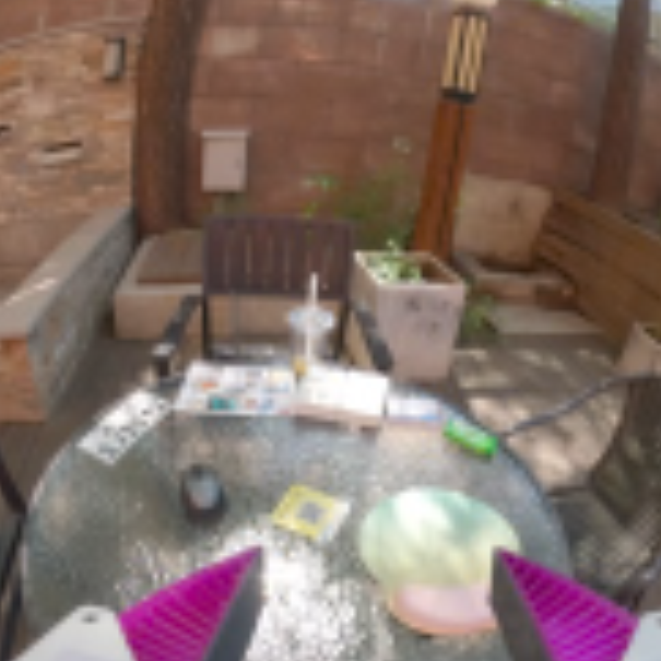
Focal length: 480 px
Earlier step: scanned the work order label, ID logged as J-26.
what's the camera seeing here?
A round glass patio table with a mouse, a mouse pad, an open book and other small items on it, with chairs and planters around it and a block wall behind.
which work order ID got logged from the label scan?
J-26
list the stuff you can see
Computer mouse, pastel mouse pad, yellow-edged packet, open book, clear cup with a straw, green item, black-and-white card, table, chairs and planters.
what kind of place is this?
An outdoor patio
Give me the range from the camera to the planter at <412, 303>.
2.08 meters
